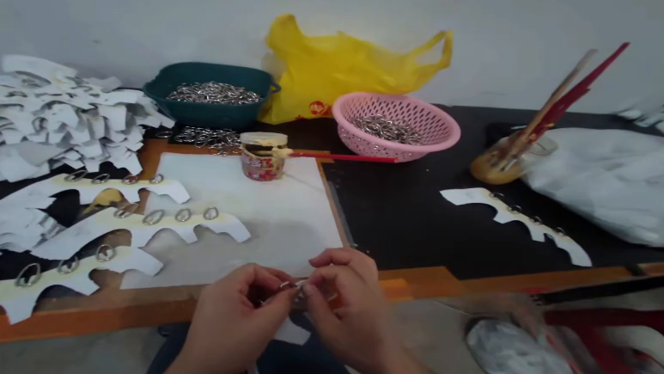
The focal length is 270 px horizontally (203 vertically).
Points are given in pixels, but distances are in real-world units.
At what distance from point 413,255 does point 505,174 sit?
0.268 m

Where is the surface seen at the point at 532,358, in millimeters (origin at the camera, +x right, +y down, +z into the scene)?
(664, 772, 1004)

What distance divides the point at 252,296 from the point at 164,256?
134mm

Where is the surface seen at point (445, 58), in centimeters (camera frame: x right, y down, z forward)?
(19.2, -29.7, 51.1)

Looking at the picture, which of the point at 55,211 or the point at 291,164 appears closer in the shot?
the point at 55,211

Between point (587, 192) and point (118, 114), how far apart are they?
29.82 inches

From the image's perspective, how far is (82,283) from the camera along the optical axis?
24.3 cm

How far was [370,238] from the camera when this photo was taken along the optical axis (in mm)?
434

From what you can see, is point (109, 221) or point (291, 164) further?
point (291, 164)

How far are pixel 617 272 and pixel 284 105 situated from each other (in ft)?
2.090

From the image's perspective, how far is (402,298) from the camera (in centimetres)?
32.9

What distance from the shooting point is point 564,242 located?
483 millimetres

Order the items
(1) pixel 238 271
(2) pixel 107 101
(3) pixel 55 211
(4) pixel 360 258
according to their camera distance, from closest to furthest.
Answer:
(1) pixel 238 271
(4) pixel 360 258
(3) pixel 55 211
(2) pixel 107 101

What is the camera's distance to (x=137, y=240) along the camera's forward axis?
11.42 inches

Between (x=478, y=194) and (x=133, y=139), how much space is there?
596 mm

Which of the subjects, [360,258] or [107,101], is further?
[107,101]

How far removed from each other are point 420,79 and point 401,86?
3.7cm

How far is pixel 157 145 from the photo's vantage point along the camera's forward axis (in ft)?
1.391

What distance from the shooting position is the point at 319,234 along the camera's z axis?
0.367 m

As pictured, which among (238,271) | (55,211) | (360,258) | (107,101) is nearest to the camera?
(238,271)

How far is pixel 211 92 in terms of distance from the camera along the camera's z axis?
1.559 ft

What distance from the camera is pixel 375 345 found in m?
0.204

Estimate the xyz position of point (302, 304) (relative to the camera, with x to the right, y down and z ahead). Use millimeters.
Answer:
(-29, 141, 236)
